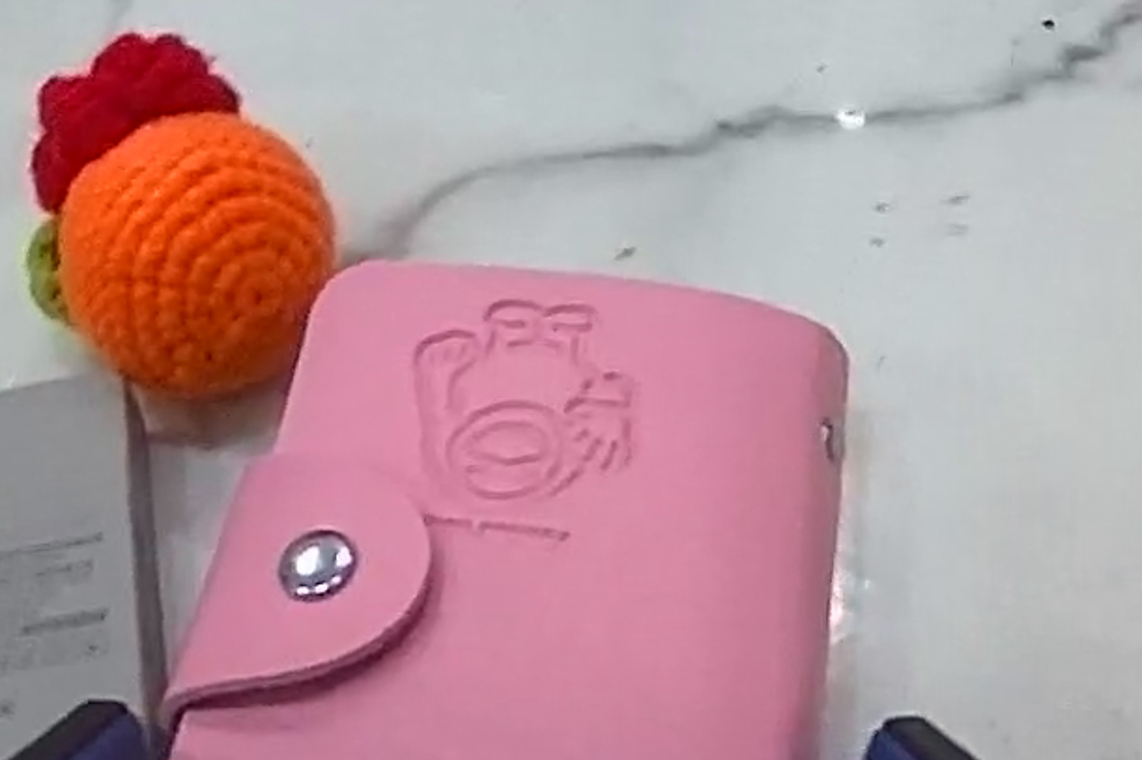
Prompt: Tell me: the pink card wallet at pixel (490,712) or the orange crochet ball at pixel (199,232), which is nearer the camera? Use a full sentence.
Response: Looking at the pink card wallet at pixel (490,712) and the orange crochet ball at pixel (199,232), the camera sits closer to the pink card wallet.

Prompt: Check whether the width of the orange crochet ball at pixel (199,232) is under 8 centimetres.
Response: yes

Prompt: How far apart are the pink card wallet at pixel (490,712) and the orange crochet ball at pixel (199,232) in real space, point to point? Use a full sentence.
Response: The pink card wallet at pixel (490,712) and the orange crochet ball at pixel (199,232) sit about 8.2 centimetres from each other.

